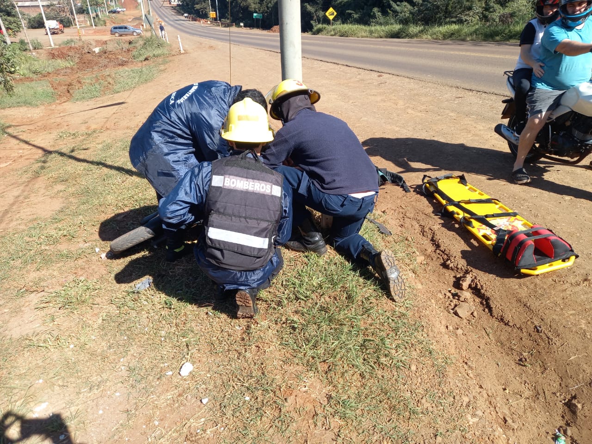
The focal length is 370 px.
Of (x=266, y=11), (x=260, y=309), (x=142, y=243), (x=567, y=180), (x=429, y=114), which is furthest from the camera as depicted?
(x=266, y=11)

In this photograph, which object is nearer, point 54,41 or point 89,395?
point 89,395

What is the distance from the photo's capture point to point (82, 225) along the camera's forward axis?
4184 millimetres

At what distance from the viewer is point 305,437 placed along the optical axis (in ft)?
6.72

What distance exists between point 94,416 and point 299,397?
4.04ft

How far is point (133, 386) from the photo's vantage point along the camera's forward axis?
7.72ft

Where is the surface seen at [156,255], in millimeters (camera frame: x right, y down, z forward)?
(-1361, 332, 3584)

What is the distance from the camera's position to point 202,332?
8.96 feet

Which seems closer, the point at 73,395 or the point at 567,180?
the point at 73,395

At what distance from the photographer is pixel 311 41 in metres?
27.1

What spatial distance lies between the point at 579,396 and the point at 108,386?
2913 millimetres

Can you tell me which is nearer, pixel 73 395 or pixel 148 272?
pixel 73 395

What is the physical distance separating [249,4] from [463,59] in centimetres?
5167

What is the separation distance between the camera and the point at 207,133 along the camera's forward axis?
10.9 ft

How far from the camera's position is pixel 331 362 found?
2451 millimetres

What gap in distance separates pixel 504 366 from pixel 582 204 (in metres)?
2.42

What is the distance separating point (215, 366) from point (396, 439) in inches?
47.2

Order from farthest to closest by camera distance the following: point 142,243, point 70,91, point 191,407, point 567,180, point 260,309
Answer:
1. point 70,91
2. point 567,180
3. point 142,243
4. point 260,309
5. point 191,407

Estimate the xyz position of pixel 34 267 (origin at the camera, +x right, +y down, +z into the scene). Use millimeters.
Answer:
(-2502, 436, 3512)

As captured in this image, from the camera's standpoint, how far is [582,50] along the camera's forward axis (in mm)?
3502

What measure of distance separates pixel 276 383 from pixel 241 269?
0.76 metres

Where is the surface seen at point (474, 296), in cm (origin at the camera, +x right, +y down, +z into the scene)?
(148, 61, 303)

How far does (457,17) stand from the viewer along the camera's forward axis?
23109mm
